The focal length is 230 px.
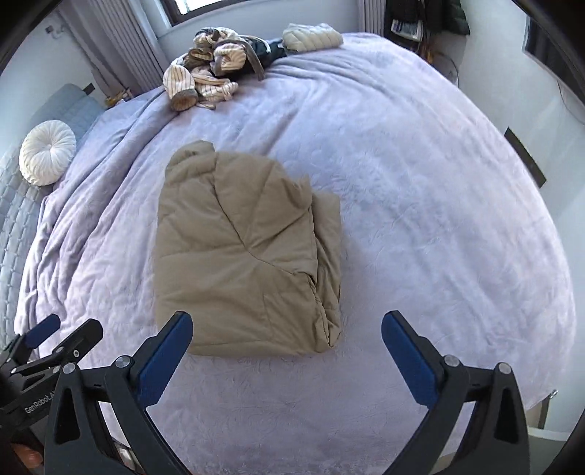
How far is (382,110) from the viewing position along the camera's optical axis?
505mm

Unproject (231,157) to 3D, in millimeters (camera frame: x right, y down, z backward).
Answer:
(-88, -133, -312)

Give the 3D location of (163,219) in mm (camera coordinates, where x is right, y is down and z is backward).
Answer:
(-200, -42, -314)

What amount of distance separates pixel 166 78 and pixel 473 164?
113.1 centimetres

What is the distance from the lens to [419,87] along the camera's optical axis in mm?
539

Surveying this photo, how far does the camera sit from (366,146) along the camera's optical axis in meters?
0.452

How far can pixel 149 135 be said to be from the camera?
628 millimetres

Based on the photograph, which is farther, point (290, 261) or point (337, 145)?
point (337, 145)

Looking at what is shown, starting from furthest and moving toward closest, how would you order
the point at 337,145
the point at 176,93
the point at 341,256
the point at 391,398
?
1. the point at 176,93
2. the point at 337,145
3. the point at 341,256
4. the point at 391,398

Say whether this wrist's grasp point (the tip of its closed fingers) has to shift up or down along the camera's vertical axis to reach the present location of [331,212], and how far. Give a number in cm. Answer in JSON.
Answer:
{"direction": "up", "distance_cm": 9.1}

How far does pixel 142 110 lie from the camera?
2.407ft

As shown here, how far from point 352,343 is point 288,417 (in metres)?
0.150

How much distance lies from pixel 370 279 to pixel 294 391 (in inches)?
8.21

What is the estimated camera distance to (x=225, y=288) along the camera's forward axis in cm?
27.8

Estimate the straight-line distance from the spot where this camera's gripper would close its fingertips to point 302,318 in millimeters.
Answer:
173

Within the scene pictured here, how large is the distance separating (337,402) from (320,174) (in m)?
0.413

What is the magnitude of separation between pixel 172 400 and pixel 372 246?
448mm

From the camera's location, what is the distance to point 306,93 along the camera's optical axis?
0.581 meters

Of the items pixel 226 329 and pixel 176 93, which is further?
pixel 176 93

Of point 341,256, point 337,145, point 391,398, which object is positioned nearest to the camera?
point 391,398

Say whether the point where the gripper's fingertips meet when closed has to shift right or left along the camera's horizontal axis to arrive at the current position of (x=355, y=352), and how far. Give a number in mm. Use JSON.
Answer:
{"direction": "right", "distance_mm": 94}

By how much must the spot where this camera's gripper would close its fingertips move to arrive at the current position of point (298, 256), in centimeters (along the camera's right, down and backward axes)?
(1.0, -2.3, -16.7)

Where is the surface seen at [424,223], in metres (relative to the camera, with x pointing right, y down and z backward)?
(0.243, -0.041, -0.354)

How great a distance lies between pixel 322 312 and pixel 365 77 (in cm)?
78.9

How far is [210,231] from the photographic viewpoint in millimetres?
294

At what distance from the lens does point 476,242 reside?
31.3cm

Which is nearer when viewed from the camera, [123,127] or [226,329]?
[226,329]
